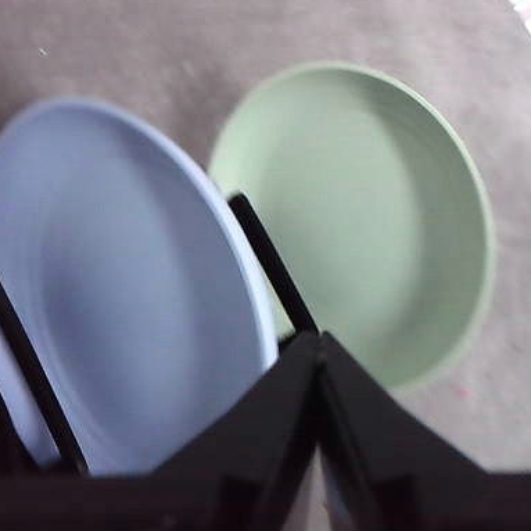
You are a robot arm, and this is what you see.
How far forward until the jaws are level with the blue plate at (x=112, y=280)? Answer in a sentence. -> In the pointing direction, the distance still to close between the jaws and the blue plate at (x=112, y=280) is 0.167 metres.
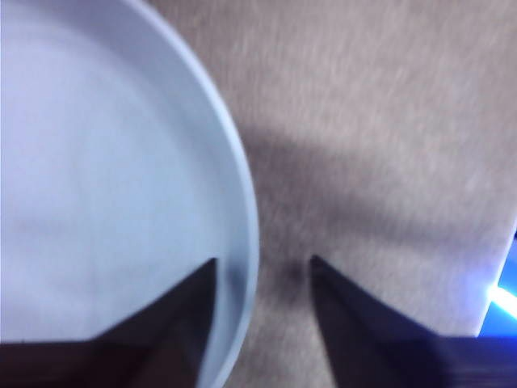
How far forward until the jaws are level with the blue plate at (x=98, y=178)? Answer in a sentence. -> In the pointing direction, the distance still to close between the jaws and the blue plate at (x=98, y=178) is 0.037 metres.
